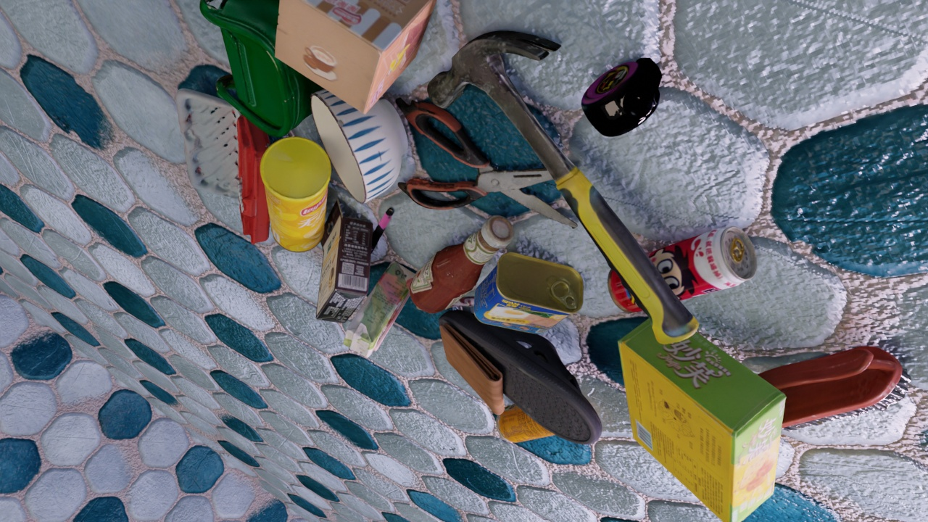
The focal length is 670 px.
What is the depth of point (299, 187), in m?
0.743
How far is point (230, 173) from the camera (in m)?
0.807
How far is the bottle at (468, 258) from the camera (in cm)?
77.6
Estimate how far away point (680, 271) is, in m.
0.599
